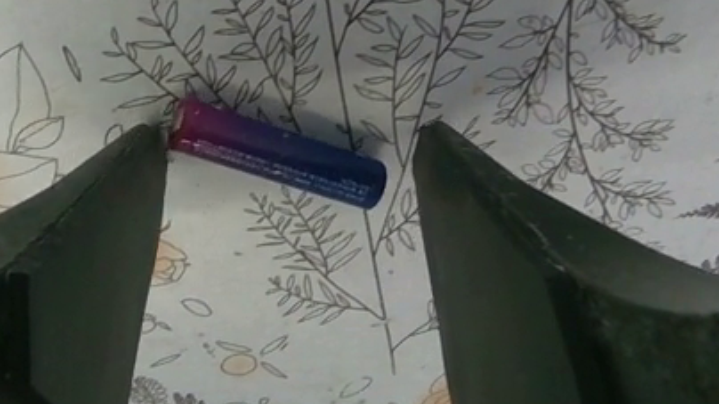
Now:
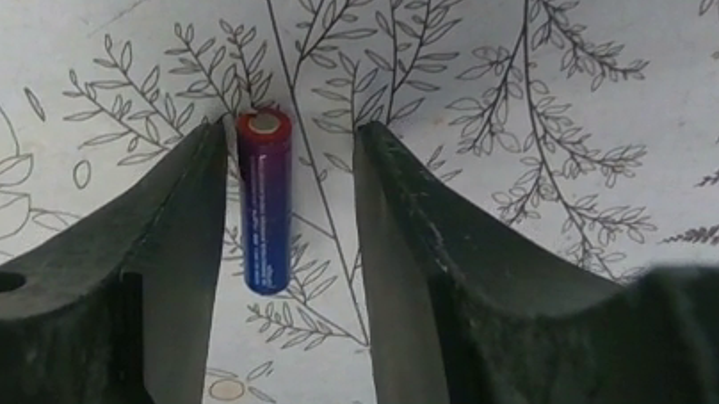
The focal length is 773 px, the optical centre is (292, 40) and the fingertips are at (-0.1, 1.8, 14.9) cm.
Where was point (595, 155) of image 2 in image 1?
[624, 128]
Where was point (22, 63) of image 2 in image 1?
[62, 19]
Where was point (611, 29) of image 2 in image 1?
[653, 1]
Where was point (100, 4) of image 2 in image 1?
out of view
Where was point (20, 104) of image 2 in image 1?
[56, 63]
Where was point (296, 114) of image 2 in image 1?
[337, 80]
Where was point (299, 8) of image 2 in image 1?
out of view
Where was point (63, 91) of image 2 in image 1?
[102, 51]
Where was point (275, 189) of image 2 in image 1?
[309, 157]
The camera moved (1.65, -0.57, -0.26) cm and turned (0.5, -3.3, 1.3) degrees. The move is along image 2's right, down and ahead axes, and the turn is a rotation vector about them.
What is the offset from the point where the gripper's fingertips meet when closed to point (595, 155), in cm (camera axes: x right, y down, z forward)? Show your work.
In image 1: (624, 128)
Lens distortion: small
Corrected for the turn = (624, 128) rotated by (-0.5, 3.3, -1.3) degrees = (681, 129)
Shift in x = 681 - 595 = 86 px
Pixels from centre = 681 - 292 = 389 px
Depth = (focal length * move right - pixels from centre * move ahead) / shift = (773 * 1.65 - 389 * (-0.26)) / 86 = (1275.45 - (-101.14)) / 86 = 1376.59 / 86 = 16.0 cm
Right of the camera = (x - centre x) * depth / focal length = (595 - 292) * 16.0 / 773 = 6.3 cm
Down from the camera = (y - centre y) * depth / focal length = (155 - 40) * 16.0 / 773 = 2.4 cm
From the fingertips = (right, down, depth) - fingertips = (6.3, 2.4, 16.0) - (-0.1, 1.8, 14.9) = (6.4, 0.6, 1.1) cm
Between the fingers? no
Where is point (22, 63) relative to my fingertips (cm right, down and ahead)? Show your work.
In image 1: (62, 19)
Lens distortion: small
Corrected for the turn = (62, 19) rotated by (-0.5, 3.3, -1.3) degrees = (109, 31)
Shift in x = 109 - 22 = 87 px
Pixels from centre = 109 - 292 = -183 px
Depth = (focal length * move right - pixels from centre * move ahead) / shift = (773 * 1.65 - (-183) * (-0.26)) / 87 = (1275.45 - 47.58) / 87 = 1227.87 / 87 = 14.1 cm
Right of the camera = (x - centre x) * depth / focal length = (22 - 292) * 14.1 / 773 = -4.9 cm
Down from the camera = (y - centre y) * depth / focal length = (63 - 40) * 14.1 / 773 = 0.4 cm
From the fingertips = (right, down, depth) - fingertips = (-4.9, 0.4, 14.1) - (-0.1, 1.8, 14.9) = (-4.8, -1.4, -0.8) cm
Between the fingers? maybe
